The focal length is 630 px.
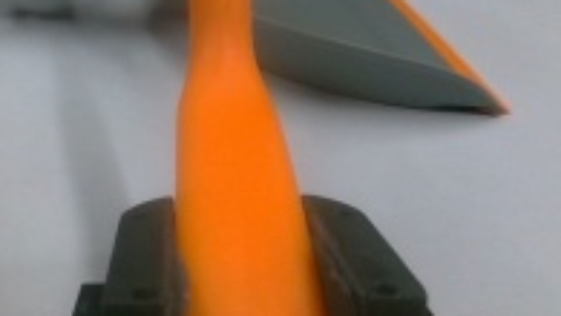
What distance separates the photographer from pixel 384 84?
0.932 ft

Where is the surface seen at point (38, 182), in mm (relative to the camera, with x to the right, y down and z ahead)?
(-82, 8, 204)

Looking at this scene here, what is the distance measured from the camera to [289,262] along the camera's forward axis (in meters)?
0.091

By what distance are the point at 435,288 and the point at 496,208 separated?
0.056 m

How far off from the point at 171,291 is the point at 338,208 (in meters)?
0.039

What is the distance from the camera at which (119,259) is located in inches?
3.34

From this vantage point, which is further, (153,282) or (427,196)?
(427,196)

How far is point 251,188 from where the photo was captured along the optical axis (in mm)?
98

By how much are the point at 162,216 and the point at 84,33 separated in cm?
22.1

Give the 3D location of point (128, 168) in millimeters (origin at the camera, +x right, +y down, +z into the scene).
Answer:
(-55, 3, 220)

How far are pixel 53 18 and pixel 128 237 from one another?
247 millimetres

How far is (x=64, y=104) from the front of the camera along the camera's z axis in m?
0.245

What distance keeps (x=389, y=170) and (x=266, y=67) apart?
0.260 ft

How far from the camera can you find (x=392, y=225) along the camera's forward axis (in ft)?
0.729

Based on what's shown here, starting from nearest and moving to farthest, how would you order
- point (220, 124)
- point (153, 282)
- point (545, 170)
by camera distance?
point (153, 282), point (220, 124), point (545, 170)

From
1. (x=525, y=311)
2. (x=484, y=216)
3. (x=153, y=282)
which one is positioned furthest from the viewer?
(x=484, y=216)

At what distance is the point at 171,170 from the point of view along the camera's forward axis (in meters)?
0.223

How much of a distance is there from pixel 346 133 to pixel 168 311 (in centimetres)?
19.9

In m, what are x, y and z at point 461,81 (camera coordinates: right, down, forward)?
(0.076, -0.032, 0.287)

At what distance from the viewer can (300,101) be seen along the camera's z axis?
0.282 meters

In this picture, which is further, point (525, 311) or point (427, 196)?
point (427, 196)

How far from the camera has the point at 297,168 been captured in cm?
24.0

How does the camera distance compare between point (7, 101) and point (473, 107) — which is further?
point (473, 107)
